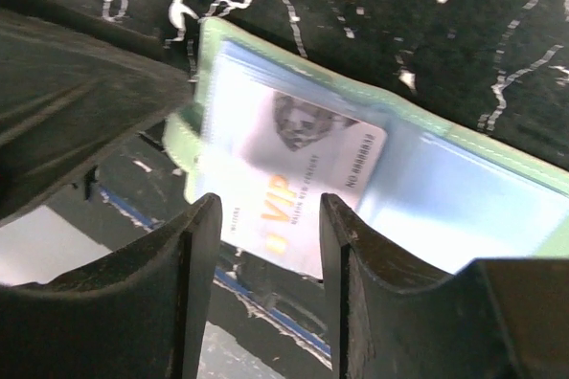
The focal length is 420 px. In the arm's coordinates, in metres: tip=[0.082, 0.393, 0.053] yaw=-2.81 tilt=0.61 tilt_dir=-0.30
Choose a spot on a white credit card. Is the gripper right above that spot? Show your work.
White credit card: at (292, 151)
Where the gripper would land: (297, 171)
Offset right in the image ~ -0.002 m
Offset up in the image ~ 0.008 m
Image right, in the arm's axes = (cos(yaw), sin(yaw)) = (cos(-2.81), sin(-2.81)) = (-0.946, -0.326)
Image up, in the arm's axes = (-sin(yaw), cos(yaw)) = (0.326, -0.946)
Move = offset right * image right + offset up * image up = -0.002 * (-0.946, -0.326) + 0.008 * (0.326, -0.946) = (0.005, -0.007) m
New position = tip + move = (0.082, 0.393) + (0.005, -0.007) = (0.087, 0.386) m
Length of the move = sqrt(0.005**2 + (-0.007)**2) = 0.009 m
Lined up (within 0.02 m)? 0.009 < 0.02, so yes
